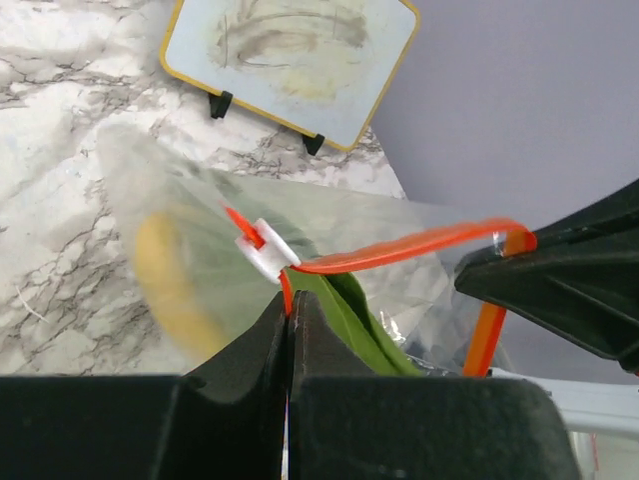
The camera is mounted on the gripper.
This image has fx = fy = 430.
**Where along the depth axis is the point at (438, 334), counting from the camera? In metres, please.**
0.724

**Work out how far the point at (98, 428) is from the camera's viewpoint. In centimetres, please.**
3.1

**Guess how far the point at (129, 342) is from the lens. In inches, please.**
16.0

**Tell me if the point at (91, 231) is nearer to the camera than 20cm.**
No

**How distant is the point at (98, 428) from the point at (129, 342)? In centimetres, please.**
42.0

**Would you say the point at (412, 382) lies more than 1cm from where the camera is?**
Yes

